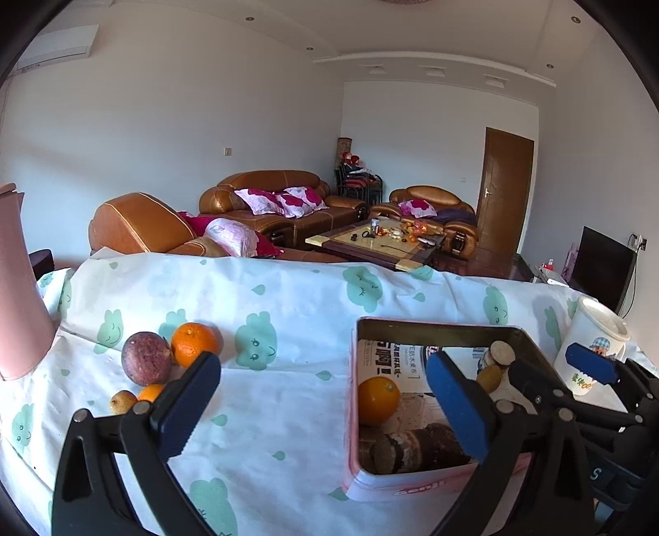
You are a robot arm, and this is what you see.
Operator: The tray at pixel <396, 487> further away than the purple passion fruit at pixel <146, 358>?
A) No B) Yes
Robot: A)
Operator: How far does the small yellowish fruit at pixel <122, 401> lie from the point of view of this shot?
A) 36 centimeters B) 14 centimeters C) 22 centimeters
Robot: B)
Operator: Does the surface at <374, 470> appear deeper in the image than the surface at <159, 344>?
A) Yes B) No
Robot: B)
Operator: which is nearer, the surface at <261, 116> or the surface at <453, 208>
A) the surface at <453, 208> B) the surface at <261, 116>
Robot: B)
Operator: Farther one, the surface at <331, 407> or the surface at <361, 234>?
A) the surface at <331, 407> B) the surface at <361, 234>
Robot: B)
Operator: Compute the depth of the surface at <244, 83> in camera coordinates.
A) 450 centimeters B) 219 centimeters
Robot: B)
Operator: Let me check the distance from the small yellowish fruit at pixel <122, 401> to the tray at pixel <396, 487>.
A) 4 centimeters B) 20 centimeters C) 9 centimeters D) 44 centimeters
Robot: B)
